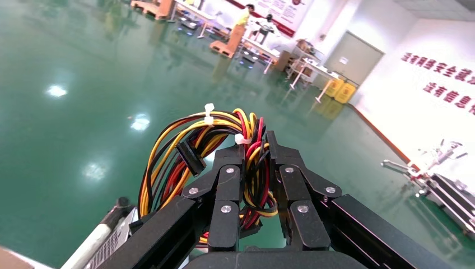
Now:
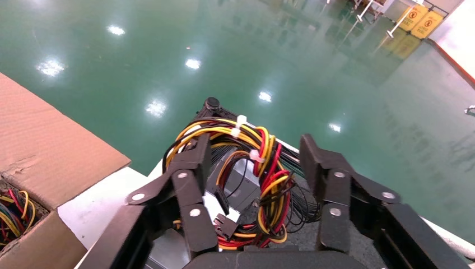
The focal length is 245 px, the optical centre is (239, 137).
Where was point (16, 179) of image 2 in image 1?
out of view
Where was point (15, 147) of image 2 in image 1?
out of view
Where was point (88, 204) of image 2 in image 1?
out of view
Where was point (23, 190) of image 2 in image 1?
out of view
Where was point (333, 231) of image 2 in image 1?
on the gripper
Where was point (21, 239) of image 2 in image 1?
out of view
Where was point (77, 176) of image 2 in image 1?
out of view
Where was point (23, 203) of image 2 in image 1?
out of view
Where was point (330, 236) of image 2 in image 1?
on the gripper
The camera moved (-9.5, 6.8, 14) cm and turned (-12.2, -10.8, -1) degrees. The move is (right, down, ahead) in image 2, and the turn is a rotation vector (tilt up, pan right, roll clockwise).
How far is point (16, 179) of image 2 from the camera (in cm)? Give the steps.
In image 1: out of view, so can't triangulate
Depth by eye ≈ 26.9 cm
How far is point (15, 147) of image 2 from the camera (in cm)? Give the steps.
In image 1: out of view, so can't triangulate
Depth by eye ≈ 30.2 cm
